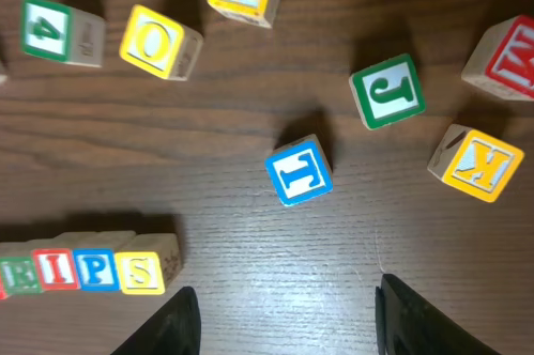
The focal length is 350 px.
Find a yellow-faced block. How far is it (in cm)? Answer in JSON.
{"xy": [475, 161], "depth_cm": 17.6}
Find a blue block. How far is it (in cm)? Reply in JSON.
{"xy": [296, 164], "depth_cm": 19.0}
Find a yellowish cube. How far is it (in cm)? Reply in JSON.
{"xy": [161, 45], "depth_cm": 18.4}
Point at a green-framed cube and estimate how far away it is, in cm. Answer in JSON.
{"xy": [384, 86], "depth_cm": 17.3}
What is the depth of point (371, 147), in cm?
21.1
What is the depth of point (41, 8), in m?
0.19
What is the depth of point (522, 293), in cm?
22.0
